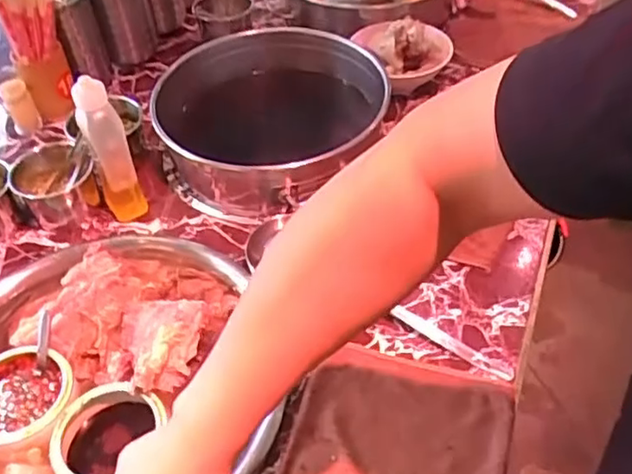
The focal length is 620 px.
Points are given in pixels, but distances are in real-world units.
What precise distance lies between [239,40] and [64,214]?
15.10 inches

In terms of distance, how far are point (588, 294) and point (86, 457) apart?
1.52 m

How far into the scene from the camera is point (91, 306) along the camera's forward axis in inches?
29.59

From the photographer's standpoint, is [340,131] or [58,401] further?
[340,131]

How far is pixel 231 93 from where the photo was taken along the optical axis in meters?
1.08

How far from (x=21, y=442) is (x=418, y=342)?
0.46 metres

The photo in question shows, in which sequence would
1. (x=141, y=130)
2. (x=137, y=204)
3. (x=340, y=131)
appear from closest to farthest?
(x=137, y=204) → (x=141, y=130) → (x=340, y=131)

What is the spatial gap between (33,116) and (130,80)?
0.18 metres

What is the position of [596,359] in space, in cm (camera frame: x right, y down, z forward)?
(81.6, 35.5, 182.8)

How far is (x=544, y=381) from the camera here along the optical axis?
1.78 m

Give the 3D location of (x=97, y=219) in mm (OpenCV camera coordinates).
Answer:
(-321, -26, 891)

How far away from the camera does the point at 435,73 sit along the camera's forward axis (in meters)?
1.09

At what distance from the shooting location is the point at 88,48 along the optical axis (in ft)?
3.36

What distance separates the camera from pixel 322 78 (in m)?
1.05

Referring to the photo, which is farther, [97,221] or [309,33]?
[309,33]

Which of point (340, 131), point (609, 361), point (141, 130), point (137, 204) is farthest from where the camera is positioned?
point (609, 361)

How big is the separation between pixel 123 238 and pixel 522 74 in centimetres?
67.3

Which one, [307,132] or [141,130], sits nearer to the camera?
[141,130]

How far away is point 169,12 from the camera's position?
3.798 ft

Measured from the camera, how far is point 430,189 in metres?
0.34

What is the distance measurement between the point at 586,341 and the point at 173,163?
1.40 m

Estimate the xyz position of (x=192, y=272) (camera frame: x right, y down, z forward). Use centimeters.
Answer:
(-16.7, 4.7, 82.5)

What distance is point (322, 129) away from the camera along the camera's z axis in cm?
113.0
